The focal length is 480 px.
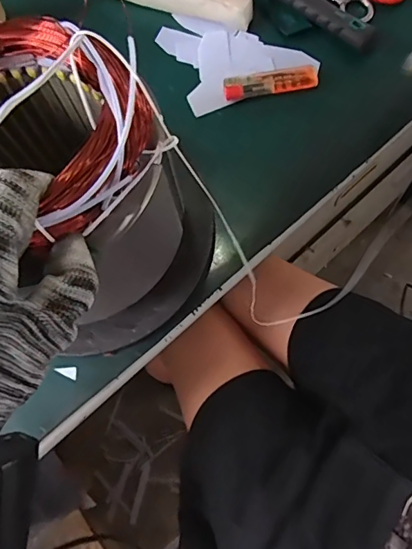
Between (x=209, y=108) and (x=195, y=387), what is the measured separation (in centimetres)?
32.5

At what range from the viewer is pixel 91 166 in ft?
0.751

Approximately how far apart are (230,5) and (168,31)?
2.73 inches

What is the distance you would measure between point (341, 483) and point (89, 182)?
0.358 metres

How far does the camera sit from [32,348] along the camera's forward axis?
20.7 cm

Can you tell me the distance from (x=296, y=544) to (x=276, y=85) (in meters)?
0.401

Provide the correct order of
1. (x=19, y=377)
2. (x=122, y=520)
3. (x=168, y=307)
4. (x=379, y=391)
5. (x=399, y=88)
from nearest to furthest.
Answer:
1. (x=19, y=377)
2. (x=168, y=307)
3. (x=399, y=88)
4. (x=379, y=391)
5. (x=122, y=520)

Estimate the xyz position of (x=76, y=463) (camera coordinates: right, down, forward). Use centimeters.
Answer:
(-25.6, 37.0, 101.2)

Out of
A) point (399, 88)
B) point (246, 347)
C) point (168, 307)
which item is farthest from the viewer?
point (246, 347)

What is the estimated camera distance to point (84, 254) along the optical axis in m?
0.231

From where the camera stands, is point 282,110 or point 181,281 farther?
point 282,110

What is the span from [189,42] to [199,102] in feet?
0.234

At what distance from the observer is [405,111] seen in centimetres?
41.4

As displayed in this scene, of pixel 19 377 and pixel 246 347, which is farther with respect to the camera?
pixel 246 347

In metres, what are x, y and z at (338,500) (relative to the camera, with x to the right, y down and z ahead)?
(0.116, 0.194, 0.437)

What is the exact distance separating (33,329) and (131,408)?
88.5cm

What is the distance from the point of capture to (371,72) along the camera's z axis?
0.419m

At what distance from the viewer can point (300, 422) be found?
52.6cm

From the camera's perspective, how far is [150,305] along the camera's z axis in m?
0.368

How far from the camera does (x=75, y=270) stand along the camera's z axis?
0.728ft

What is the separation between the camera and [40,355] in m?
0.210

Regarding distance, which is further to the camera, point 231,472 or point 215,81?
point 231,472

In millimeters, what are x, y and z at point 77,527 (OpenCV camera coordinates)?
(-167, 326, 675)
